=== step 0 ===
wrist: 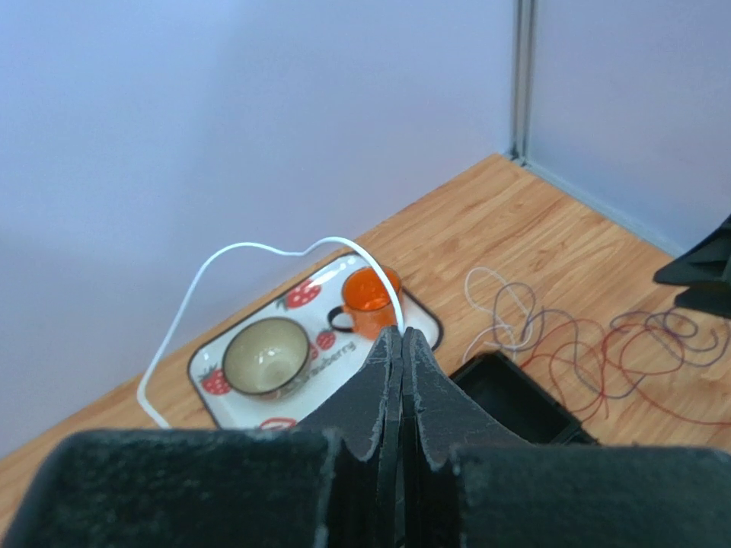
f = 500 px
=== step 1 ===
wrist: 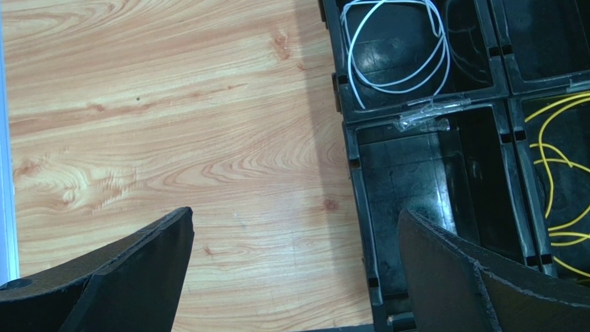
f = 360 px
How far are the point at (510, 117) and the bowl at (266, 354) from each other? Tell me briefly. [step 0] Roughly 67.2 cm in a straight line.
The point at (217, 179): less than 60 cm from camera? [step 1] Yes.
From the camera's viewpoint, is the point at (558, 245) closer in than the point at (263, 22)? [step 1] Yes.
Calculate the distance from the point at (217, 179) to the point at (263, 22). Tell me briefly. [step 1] Approximately 16.9 cm.
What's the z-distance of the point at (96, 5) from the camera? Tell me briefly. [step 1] The camera is 41.1 cm from the point at (96, 5).
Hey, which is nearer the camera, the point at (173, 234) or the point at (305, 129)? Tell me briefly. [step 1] The nearer one is the point at (173, 234).
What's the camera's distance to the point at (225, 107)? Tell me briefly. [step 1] About 37.8 cm.
